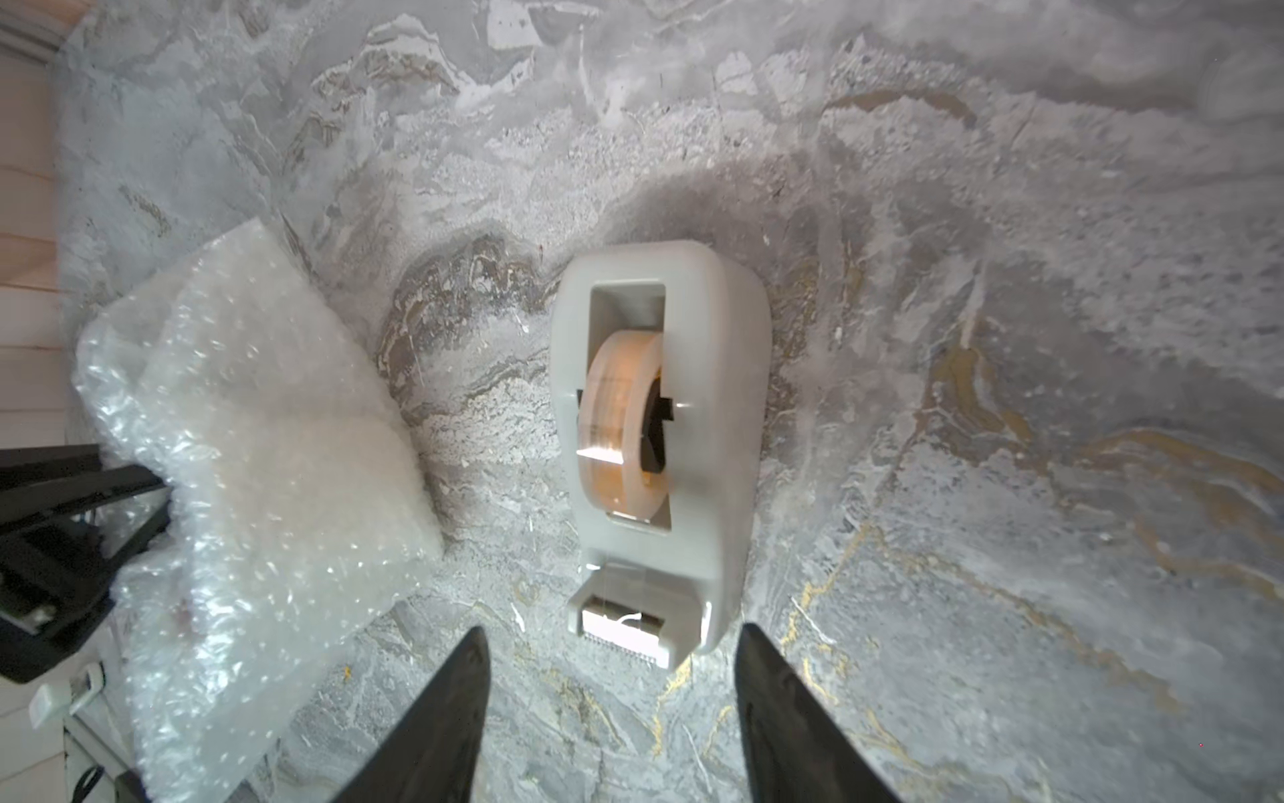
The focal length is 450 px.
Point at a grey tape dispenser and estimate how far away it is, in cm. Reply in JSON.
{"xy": [723, 417], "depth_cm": 11.8}
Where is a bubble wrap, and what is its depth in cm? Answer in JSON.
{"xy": [278, 452], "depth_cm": 16.9}
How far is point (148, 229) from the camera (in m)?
0.397
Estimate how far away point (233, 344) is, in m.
0.170
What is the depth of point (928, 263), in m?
0.131
